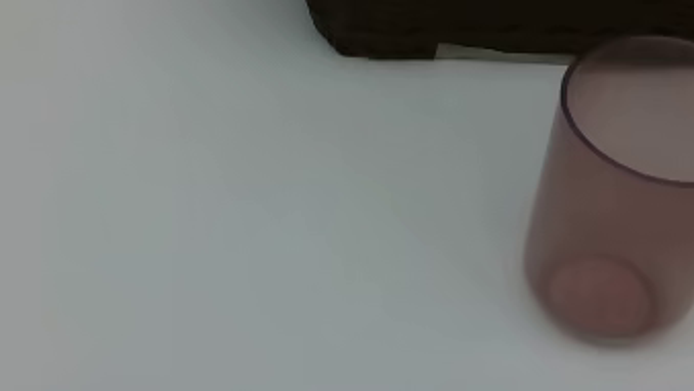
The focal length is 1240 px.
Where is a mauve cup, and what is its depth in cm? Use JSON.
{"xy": [664, 140], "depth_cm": 42.5}
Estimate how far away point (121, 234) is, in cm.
46.9
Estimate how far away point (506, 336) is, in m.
0.448
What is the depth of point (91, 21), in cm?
54.7
